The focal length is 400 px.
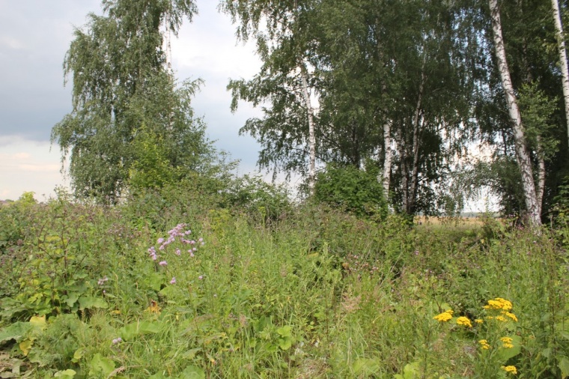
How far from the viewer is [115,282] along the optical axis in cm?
362

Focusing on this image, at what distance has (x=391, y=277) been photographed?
485cm

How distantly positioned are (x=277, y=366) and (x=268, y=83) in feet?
47.4

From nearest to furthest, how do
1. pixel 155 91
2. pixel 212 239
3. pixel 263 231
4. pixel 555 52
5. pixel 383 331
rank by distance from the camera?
pixel 383 331, pixel 212 239, pixel 263 231, pixel 555 52, pixel 155 91

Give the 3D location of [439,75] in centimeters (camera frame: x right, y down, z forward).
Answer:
(581, -427, 1498)

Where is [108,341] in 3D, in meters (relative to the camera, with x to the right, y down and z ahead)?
(-1.30, 1.13, 2.96)

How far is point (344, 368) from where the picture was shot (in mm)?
2668

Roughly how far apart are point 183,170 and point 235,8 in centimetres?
694

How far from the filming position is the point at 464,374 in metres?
2.68

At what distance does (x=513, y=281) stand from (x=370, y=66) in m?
11.1

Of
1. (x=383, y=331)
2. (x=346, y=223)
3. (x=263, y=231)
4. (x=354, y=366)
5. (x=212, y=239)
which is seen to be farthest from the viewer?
(x=346, y=223)

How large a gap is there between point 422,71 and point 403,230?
32.0 feet

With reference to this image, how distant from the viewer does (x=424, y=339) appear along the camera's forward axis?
2541mm

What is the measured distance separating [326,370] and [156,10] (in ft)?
58.6

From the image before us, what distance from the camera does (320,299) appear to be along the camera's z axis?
3.69m

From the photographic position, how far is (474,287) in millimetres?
4055

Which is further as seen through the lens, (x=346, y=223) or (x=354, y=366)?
(x=346, y=223)

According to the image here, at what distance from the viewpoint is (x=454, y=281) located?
4.08 metres

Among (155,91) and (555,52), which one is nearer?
(555,52)

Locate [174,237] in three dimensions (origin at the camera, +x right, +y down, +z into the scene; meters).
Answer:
(-1.01, 0.44, 3.66)

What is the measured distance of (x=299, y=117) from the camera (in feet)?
56.2

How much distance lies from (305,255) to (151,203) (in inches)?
162
